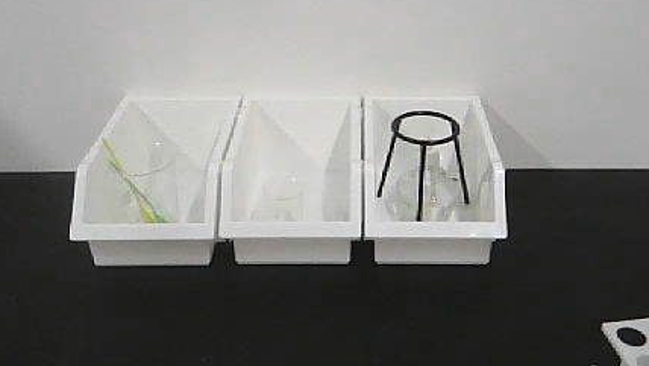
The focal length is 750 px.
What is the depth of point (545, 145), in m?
1.015
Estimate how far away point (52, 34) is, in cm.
96.1
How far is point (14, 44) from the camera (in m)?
0.968
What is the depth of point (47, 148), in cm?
102.6
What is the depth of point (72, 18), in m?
0.948
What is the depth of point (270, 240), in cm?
81.7
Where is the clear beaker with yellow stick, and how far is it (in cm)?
(150, 181), 99.4 cm
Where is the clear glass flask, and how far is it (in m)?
(440, 189), 0.913 m
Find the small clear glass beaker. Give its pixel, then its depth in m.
(284, 190), 0.972 m
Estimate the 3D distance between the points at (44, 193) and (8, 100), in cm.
13.4
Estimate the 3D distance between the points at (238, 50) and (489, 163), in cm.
35.2
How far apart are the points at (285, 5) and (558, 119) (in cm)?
39.4
